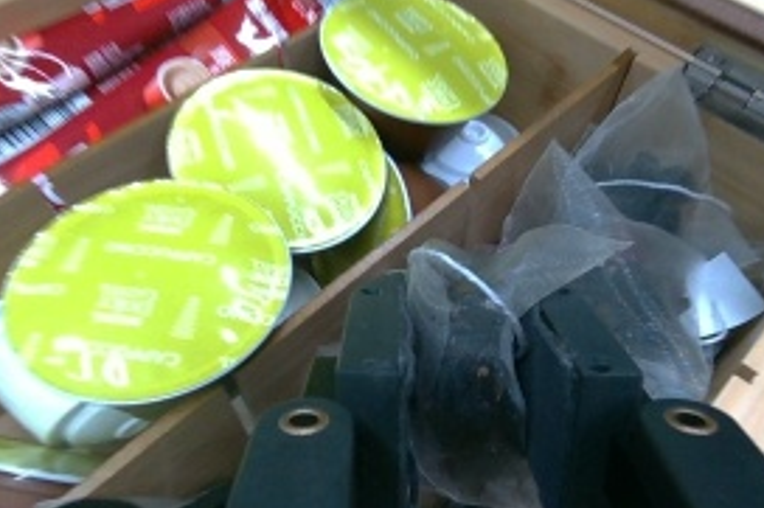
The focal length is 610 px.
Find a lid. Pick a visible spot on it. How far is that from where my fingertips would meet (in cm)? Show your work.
Where the fingertips would meet: at (454, 318), depth ≈ 11.2 cm
Lid: at (147, 282), depth ≈ 11.5 cm
Forward = object depth − fingertip depth = 11.5 − 11.2 = 0.3 cm
Right of the fingertips ≈ -5.7 cm
Down from the fingertips ≈ -0.7 cm
Straight-line distance = √(forward² + right² + down²) = √(0.3² + (-5.7)² + (-0.7)²) = 5.8 cm
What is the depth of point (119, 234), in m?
0.12
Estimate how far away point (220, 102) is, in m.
0.15
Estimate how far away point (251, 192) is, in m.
0.14
